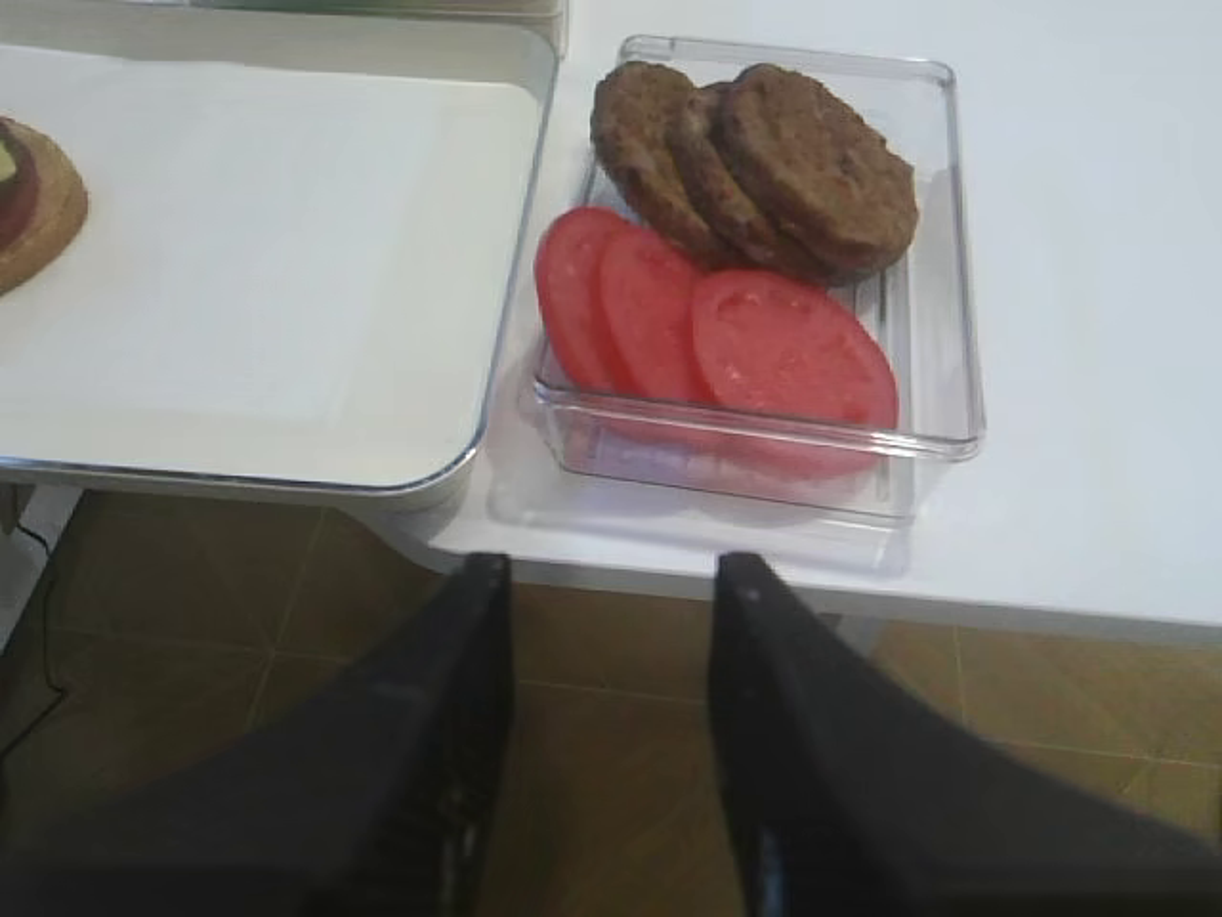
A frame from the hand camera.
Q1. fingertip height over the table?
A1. About 153 millimetres

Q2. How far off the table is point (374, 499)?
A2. About 22 millimetres

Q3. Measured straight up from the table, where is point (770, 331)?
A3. About 25 millimetres

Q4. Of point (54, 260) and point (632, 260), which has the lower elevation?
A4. Point (54, 260)

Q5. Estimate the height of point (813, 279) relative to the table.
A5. About 19 millimetres

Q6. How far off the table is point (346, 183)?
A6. About 0 millimetres

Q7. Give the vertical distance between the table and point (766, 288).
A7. About 26 millimetres

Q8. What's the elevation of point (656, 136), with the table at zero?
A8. About 52 millimetres

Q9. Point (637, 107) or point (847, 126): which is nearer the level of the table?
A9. Point (847, 126)

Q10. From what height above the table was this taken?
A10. About 268 millimetres

